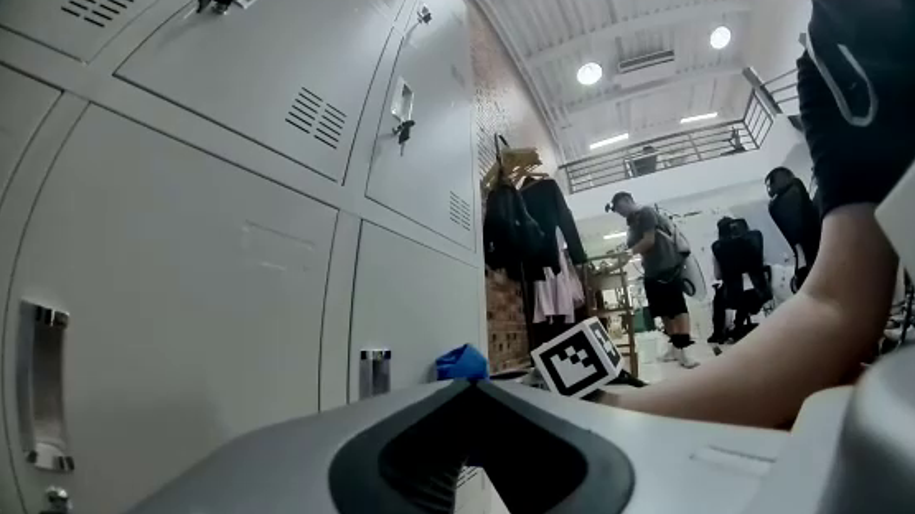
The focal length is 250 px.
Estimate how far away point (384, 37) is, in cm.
36.6
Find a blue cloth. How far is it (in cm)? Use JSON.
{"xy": [459, 364], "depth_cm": 29.5}
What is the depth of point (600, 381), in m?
0.214
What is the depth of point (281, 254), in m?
0.191
